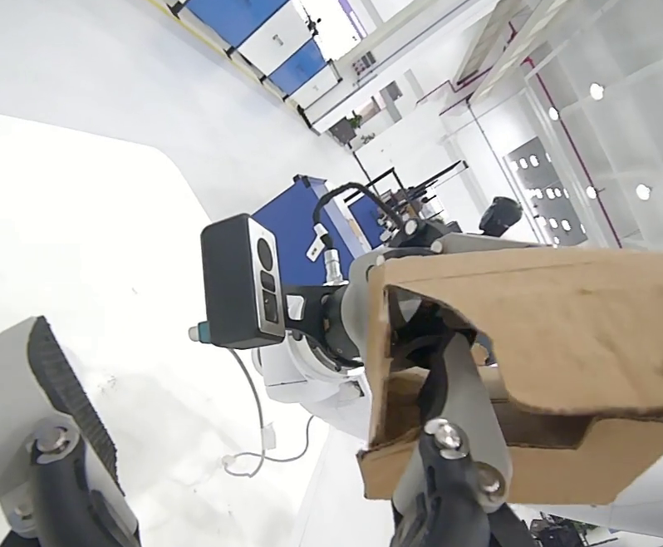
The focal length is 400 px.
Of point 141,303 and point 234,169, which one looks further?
point 234,169

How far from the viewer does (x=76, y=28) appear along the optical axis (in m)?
2.13

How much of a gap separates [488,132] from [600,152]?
1817 millimetres

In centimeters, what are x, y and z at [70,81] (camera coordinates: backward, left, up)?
(-182.5, 122.5, 91.5)

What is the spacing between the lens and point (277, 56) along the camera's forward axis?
17.521 feet

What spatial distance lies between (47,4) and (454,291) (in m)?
2.79

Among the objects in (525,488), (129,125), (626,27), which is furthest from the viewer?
(626,27)

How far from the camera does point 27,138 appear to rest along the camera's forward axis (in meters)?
0.42

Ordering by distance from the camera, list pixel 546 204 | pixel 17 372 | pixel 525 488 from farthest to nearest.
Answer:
pixel 546 204
pixel 525 488
pixel 17 372

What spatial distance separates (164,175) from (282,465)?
1.650 feet

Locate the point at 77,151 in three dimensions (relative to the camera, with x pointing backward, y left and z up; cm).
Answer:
(-49.0, 32.3, 15.9)

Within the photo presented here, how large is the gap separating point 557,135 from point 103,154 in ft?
28.25

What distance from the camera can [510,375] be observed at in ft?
0.35

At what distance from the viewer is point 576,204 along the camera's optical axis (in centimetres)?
764.5

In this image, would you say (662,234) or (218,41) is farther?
(662,234)

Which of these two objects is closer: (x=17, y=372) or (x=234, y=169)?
(x=17, y=372)

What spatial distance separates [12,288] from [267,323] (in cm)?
27.0

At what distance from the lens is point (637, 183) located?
6826 mm

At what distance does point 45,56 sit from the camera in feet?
5.74

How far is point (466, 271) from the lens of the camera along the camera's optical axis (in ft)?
0.41

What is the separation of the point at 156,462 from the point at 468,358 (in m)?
0.34

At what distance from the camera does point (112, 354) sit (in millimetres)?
370

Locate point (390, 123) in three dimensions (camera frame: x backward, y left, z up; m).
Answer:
(-7.560, -1.003, 2.603)
